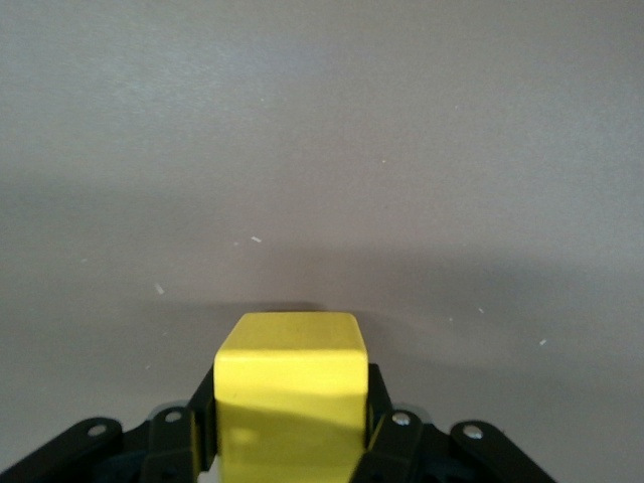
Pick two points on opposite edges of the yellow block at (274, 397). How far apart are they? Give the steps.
Actual span ≈ 4.9 cm
Edge pixels: (215, 397), (365, 397)
Apparent span = 365 − 215 = 150 px
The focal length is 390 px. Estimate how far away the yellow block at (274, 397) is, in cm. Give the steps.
Distance = focal length × actual span ÷ apparent span = 390 × 4.9 ÷ 150 = 12.7 cm
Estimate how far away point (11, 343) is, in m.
0.196
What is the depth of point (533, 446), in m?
0.204
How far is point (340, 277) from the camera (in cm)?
19.0
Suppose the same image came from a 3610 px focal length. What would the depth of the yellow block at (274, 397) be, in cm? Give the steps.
Distance = focal length × actual span ÷ apparent span = 3610 × 4.9 ÷ 150 = 117.9 cm
